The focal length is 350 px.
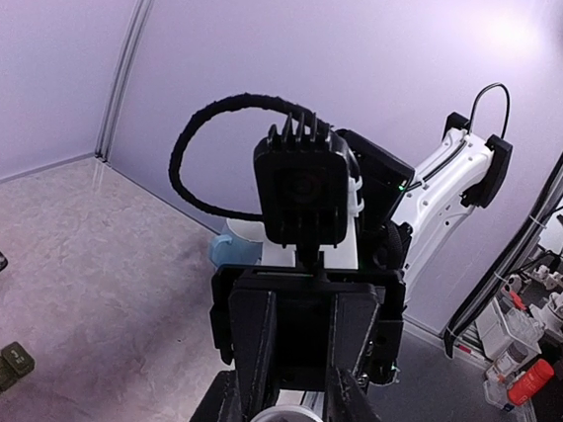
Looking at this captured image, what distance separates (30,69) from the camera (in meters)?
0.537

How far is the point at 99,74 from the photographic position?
736 millimetres

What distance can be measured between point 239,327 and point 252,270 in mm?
40

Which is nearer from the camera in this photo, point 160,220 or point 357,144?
point 357,144

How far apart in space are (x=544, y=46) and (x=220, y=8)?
69.1 cm

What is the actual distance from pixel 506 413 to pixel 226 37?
103.8 cm

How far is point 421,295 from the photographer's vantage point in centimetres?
73.9

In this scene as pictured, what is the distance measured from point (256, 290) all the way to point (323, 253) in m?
0.041

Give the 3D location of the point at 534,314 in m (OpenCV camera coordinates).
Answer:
(0.945, 0.385, 1.023)

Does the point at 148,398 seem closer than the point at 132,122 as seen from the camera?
Yes

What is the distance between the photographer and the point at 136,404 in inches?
13.98

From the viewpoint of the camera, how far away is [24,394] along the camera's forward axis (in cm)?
28.6

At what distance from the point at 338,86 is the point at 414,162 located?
0.215 m

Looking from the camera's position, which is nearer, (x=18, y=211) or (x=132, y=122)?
(x=18, y=211)

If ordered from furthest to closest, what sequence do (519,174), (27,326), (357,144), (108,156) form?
1. (108,156)
2. (519,174)
3. (27,326)
4. (357,144)

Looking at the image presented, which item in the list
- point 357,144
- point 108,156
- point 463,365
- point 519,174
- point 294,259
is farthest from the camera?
point 108,156

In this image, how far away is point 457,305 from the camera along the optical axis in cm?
71.8

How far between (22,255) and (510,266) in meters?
0.929

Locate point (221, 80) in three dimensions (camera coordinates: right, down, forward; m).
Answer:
(-0.133, -0.290, 0.734)

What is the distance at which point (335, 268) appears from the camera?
0.177 metres

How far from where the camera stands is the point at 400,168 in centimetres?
23.4

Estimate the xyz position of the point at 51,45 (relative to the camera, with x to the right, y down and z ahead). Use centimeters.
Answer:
(-47.4, -34.2, 55.6)

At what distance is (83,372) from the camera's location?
35.6 centimetres
